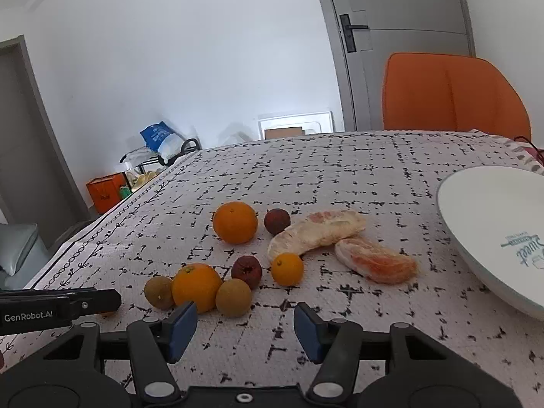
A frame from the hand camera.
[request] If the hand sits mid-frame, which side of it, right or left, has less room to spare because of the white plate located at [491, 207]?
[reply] Right.
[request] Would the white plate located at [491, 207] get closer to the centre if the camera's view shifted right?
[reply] Yes.
